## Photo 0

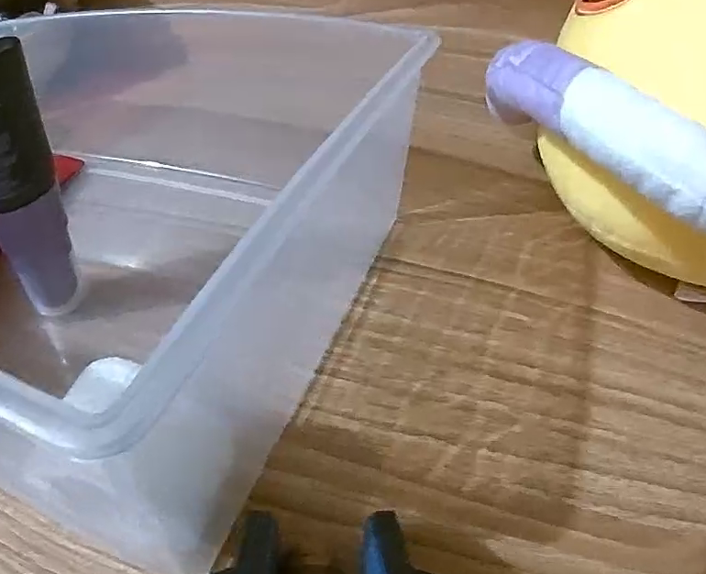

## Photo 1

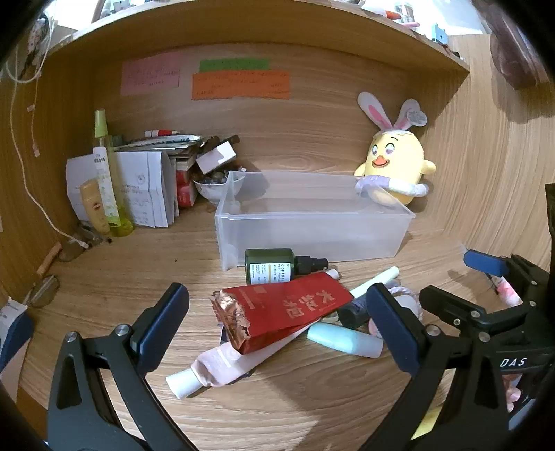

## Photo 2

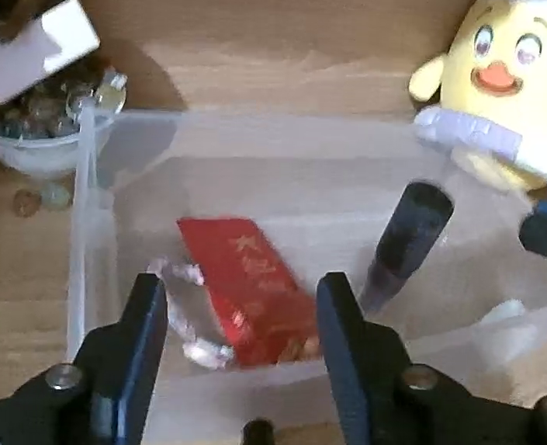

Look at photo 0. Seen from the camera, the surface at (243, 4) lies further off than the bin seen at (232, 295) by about 22.8 cm.
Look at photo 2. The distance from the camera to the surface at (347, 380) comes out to 8.9 cm.
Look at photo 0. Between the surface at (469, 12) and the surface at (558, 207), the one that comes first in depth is the surface at (558, 207).
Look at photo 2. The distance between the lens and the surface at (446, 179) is 34.2 cm.
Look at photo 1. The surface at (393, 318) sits 7.4 cm from the camera.
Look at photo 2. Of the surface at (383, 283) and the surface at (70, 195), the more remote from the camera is the surface at (70, 195).
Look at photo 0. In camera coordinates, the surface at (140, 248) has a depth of 19.8 cm.
